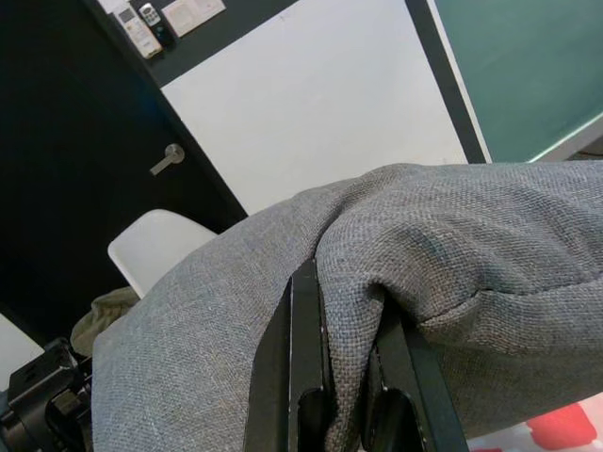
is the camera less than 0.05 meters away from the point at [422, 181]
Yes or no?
No
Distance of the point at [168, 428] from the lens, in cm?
Approx. 9.6 centimeters
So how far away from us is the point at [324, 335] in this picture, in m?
Approx. 0.075 meters
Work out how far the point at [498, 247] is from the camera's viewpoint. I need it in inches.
Approx. 3.6 inches
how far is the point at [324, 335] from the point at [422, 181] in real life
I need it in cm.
Approx. 5.9 centimeters
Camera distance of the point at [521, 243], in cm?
Approx. 9.4 centimeters
